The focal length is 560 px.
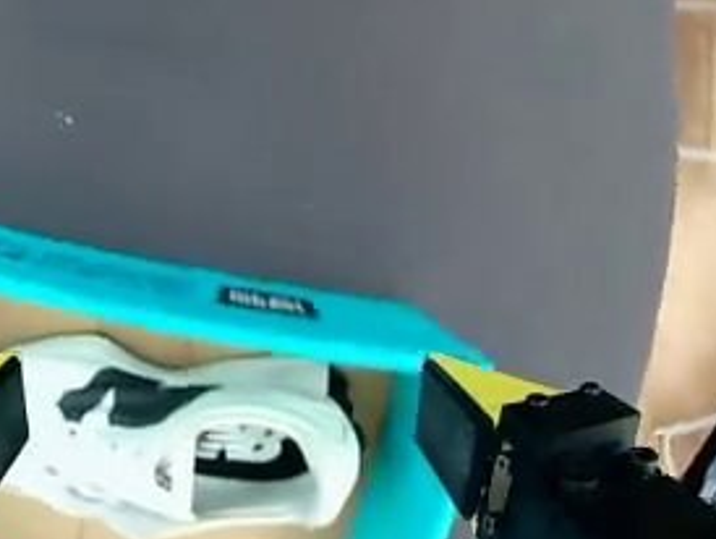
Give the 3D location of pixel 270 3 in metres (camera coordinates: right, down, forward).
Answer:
(-0.057, -0.184, 0.351)

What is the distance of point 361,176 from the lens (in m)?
0.38

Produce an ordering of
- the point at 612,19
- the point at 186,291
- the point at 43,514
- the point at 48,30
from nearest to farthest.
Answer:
the point at 186,291 → the point at 48,30 → the point at 43,514 → the point at 612,19

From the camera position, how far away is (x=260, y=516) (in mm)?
297

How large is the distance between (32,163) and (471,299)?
334 mm

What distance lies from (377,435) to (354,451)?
9.3cm

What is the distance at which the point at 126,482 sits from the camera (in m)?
0.27

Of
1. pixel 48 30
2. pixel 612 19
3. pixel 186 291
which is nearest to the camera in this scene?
pixel 186 291

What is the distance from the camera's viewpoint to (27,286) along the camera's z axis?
220 millimetres

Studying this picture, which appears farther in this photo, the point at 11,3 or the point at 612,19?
the point at 612,19

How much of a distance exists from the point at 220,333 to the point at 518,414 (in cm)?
17.1

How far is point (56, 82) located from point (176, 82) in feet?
0.29

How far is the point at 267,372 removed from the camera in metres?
0.35

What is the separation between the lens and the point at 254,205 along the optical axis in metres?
0.37

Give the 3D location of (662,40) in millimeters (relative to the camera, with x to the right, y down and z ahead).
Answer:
(286, -180, 413)

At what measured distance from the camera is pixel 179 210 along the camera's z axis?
36.0 centimetres

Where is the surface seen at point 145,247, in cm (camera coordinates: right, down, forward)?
(-14.5, -1.3, 36.0)

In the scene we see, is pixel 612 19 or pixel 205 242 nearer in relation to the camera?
pixel 205 242

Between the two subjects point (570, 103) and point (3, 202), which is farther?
point (570, 103)

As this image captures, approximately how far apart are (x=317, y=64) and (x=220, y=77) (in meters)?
0.07

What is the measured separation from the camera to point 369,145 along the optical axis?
1.236 feet

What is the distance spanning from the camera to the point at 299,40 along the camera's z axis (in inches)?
14.10

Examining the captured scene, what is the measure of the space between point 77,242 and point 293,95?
7.26 inches
